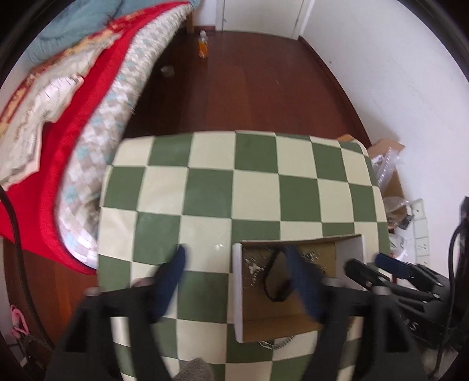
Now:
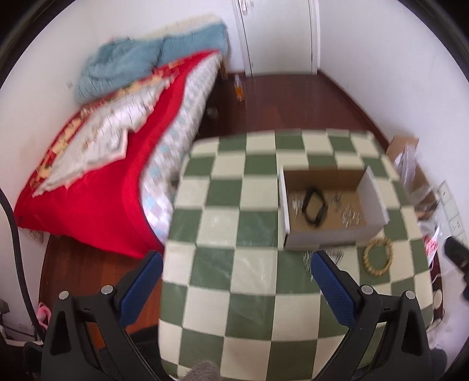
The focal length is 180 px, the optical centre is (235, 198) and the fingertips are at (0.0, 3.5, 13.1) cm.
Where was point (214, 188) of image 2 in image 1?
[143, 229]
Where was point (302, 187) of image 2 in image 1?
[265, 246]
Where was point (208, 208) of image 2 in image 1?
[137, 265]
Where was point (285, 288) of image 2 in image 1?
[236, 358]
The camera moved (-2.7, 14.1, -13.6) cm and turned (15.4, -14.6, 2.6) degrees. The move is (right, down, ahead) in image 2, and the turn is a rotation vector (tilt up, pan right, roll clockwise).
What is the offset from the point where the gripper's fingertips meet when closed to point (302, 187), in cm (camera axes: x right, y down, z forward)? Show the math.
Same point in image 1: (265, 246)
Lens distortion: small
With the camera's turn undone = (265, 246) rotated by (-15.4, 14.6, -2.6) degrees = (327, 308)
Shift in y = 308 - 187 = 121 px
Pixels from centre = 308 - 198 = 110 px
Depth = (focal length · move down - pixels from centre · move ahead) / shift = (180 · 14.1 - 110 · (-13.6)) / 121 = (2538 - (-1496)) / 121 = 4034 / 121 = 33.3 cm
Right of the camera ≈ 13.1 cm
Down from the camera ≈ -2.2 cm
Offset = (right, down, depth) - fingertips = (13.1, -2.2, 33.3) - (0.0, 3.5, 13.1) = (13.1, -5.7, 20.2) cm
Is that point where the fingertips would close? no
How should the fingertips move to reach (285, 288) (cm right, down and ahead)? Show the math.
Same point in image 1: (236, 358)
Lens distortion: too large to triangulate
Depth by eye ≈ 25.2 cm
Right of the camera ≈ 7.9 cm
Down from the camera ≈ 14.2 cm
Offset = (right, down, depth) - fingertips = (7.9, 14.2, 25.2) - (0.0, 3.5, 13.1) = (7.9, 10.7, 12.1) cm
Is that point where the fingertips would close? no
